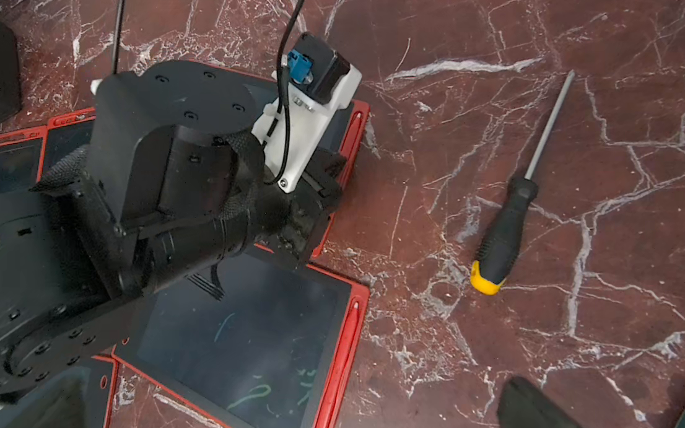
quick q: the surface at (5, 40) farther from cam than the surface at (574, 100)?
yes
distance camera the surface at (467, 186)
about 36.7cm
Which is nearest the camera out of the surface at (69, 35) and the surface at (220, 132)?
the surface at (220, 132)
